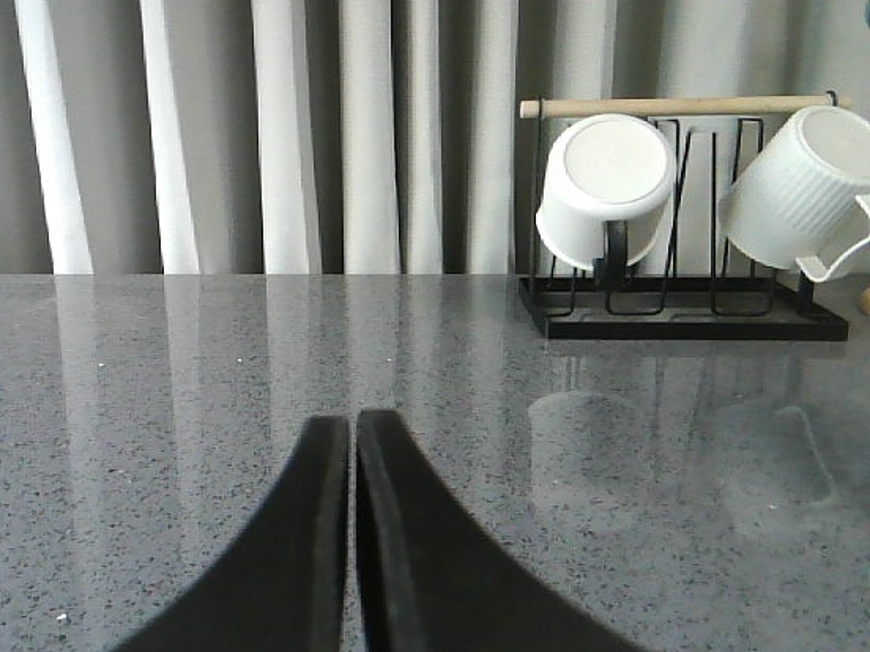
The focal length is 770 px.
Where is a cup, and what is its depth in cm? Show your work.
Location: (609, 172)
Edge pixels: (578, 267), (628, 116)
Span in pixels = √((628 - 578)² + (267 - 116)²) = 159 px
Physical span ≈ 11.7 cm
Distance from the camera = focal length × physical span / span in pixels = 770 × 11.7 / 159 = 56.7 cm
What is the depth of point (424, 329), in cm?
62.6
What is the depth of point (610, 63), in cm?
71.7
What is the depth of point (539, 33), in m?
0.738
